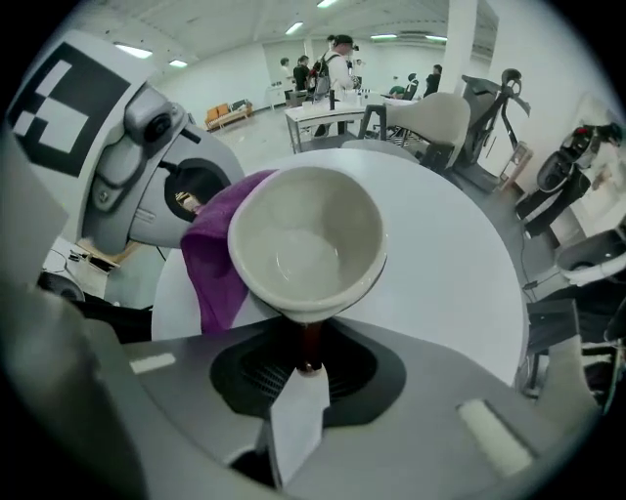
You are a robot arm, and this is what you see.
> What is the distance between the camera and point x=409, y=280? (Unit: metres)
0.129 metres
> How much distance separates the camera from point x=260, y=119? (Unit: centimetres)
355.1 centimetres
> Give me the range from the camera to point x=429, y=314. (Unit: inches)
4.2 inches
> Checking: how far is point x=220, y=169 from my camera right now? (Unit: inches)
4.1 inches
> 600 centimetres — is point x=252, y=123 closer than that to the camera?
Yep
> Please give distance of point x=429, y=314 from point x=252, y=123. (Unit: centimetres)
520.9 centimetres
